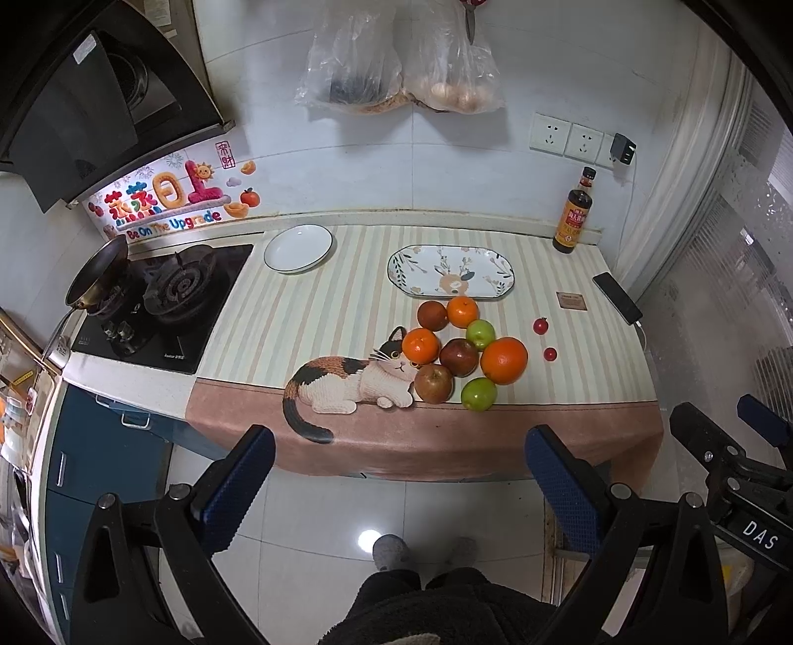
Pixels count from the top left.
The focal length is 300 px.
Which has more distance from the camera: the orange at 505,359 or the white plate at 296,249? The white plate is the farther one.
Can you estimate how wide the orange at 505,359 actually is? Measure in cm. That'd be about 8.3 cm.
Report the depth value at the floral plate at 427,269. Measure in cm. 66.2 cm from the camera.
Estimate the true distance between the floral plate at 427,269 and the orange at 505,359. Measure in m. Straight line: 0.287 m.
